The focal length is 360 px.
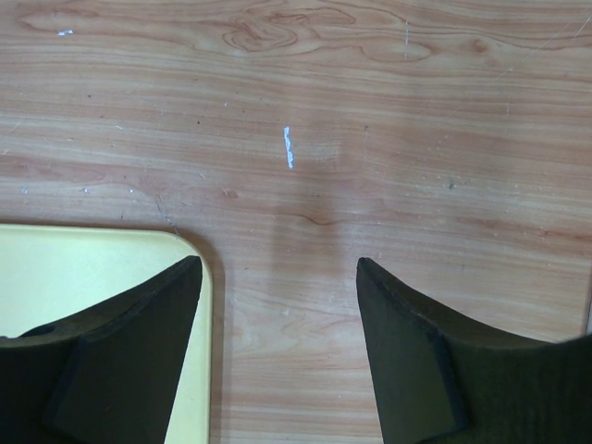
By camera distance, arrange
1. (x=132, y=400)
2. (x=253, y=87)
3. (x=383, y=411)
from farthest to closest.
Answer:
(x=253, y=87) > (x=383, y=411) > (x=132, y=400)

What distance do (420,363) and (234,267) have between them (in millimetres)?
170

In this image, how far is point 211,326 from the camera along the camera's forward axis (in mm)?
232

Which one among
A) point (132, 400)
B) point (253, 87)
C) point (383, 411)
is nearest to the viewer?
point (132, 400)

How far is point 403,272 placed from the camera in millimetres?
236

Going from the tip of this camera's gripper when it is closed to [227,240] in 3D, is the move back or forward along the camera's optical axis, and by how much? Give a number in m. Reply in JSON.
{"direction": "forward", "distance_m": 0.084}

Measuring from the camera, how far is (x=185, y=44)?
223 millimetres

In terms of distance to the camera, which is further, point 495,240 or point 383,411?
point 495,240

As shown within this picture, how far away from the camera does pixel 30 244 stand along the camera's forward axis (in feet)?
0.750

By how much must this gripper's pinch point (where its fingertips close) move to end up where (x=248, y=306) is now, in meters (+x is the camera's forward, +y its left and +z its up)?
(0.087, 0.023, -0.038)

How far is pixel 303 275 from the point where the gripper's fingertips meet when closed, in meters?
0.088

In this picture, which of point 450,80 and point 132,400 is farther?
point 450,80

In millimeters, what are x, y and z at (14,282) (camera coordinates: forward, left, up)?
(230, 181, -41)

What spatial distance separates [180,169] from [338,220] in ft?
0.347

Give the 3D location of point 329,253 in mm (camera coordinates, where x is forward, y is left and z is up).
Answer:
(234, -24, -22)

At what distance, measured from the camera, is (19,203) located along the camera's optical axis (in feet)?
0.753

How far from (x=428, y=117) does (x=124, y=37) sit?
19.8cm

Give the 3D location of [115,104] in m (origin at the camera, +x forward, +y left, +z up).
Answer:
(0.226, 0.113, 0.073)

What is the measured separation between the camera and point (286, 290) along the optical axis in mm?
236

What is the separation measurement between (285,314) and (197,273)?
108mm

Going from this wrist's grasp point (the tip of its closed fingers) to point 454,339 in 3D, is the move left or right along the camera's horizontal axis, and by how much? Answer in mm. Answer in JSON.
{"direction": "right", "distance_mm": 36}

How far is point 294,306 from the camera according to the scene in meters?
0.236

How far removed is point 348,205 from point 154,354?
0.520ft

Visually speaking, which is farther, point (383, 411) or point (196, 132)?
point (196, 132)

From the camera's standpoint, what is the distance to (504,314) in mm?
238

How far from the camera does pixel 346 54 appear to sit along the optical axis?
22.5cm

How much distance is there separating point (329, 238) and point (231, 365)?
0.352ft
